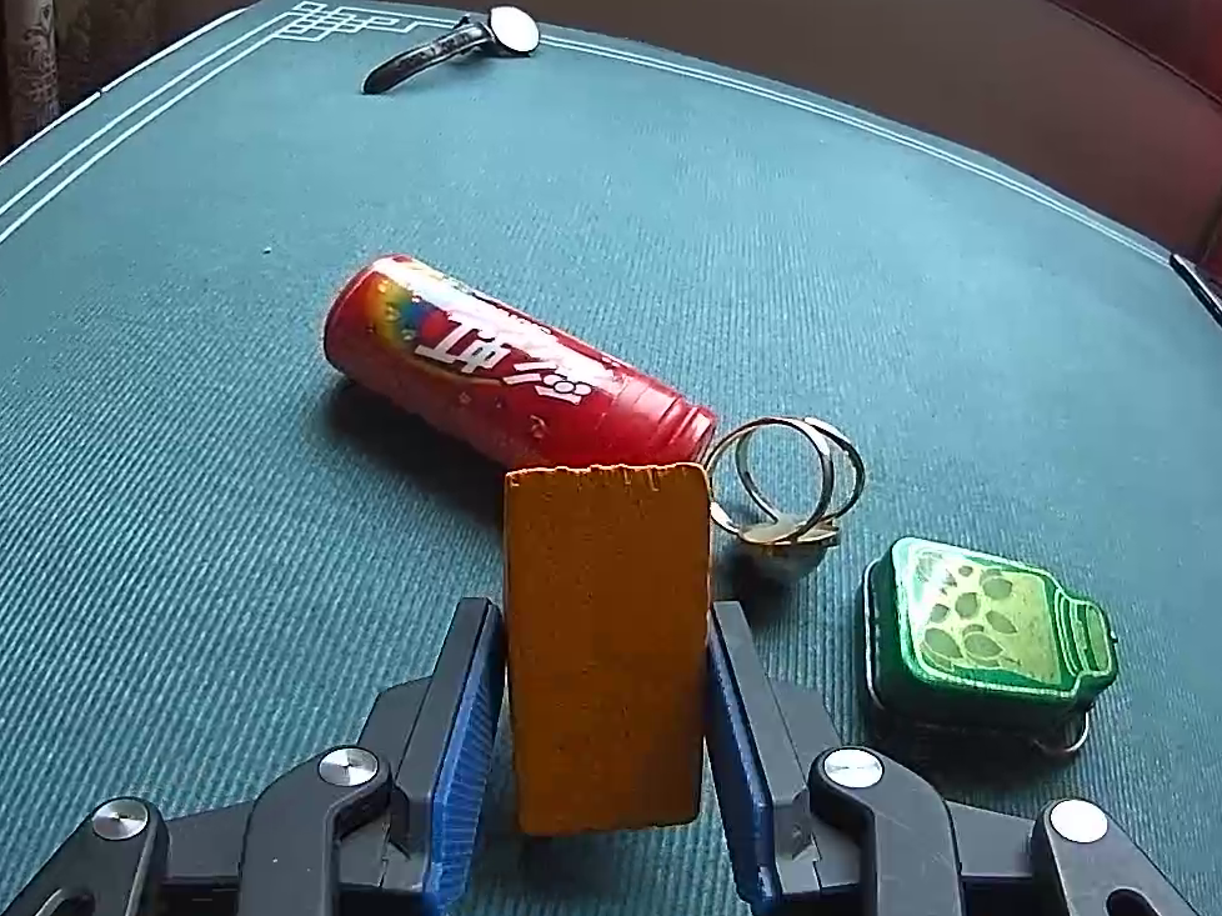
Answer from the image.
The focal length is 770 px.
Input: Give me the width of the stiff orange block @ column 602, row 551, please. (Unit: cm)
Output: 2.8
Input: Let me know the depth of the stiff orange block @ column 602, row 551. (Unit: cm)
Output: 10.5
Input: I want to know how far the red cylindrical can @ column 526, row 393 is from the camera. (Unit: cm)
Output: 16.0
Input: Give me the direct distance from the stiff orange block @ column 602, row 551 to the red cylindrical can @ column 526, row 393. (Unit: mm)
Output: 62
